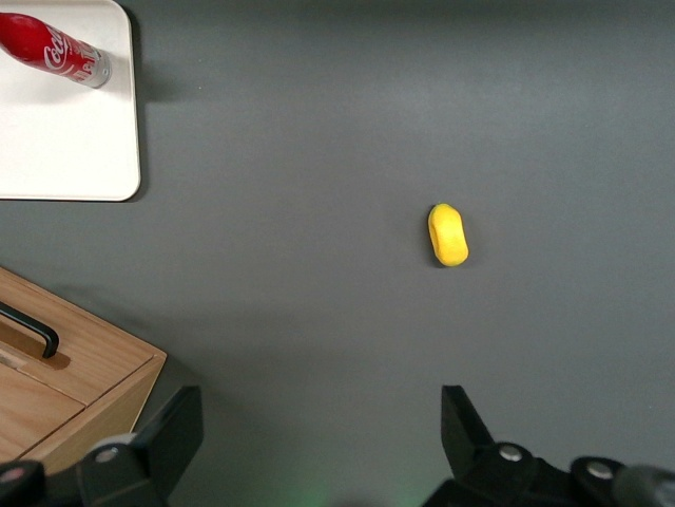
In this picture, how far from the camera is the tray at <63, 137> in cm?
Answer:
56.8
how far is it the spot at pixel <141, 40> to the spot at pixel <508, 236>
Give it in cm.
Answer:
57.2
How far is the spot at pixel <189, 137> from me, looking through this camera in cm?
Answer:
56.4
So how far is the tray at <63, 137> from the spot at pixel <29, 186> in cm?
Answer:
9.0
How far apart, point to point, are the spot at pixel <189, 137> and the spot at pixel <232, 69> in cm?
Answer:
11.1
